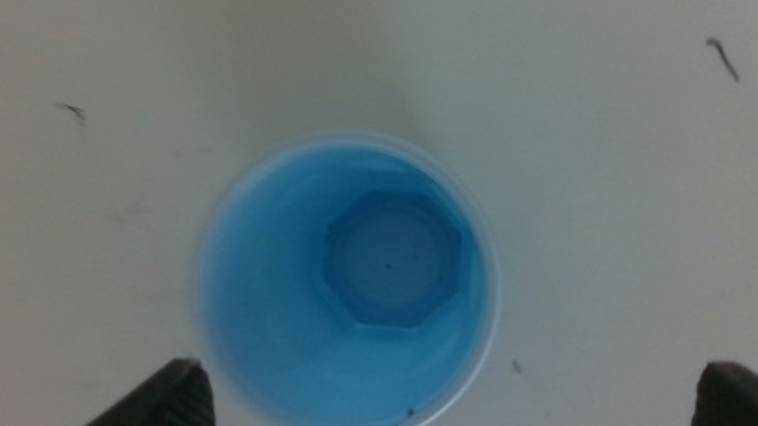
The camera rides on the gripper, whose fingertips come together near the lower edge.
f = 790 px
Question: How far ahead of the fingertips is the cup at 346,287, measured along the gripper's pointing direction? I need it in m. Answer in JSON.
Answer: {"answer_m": 0.137}

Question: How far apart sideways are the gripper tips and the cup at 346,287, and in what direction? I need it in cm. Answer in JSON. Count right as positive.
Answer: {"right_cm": -2.9}

